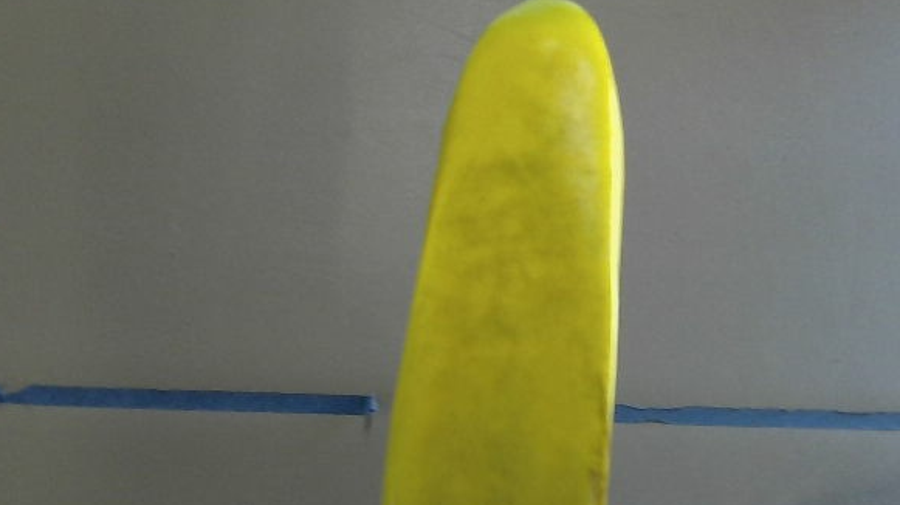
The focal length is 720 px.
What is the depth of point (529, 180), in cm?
11.6
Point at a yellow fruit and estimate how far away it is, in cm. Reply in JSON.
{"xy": [494, 480], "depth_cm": 10.8}
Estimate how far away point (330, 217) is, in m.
0.39
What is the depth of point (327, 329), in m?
0.37
